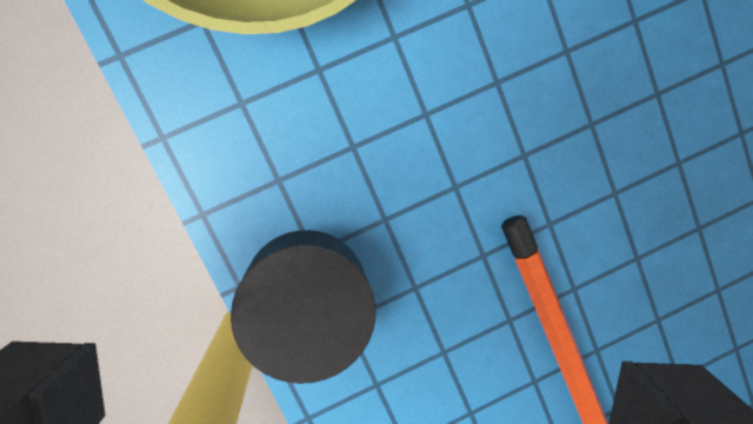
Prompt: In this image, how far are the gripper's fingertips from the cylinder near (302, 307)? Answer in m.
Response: 0.043 m

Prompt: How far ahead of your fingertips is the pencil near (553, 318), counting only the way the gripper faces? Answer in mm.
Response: 66 mm

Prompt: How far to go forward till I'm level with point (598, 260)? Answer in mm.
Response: 79 mm

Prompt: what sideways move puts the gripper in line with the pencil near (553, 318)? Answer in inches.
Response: 2.7 in right

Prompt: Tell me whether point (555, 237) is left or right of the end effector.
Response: right

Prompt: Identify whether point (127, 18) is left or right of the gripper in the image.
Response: left

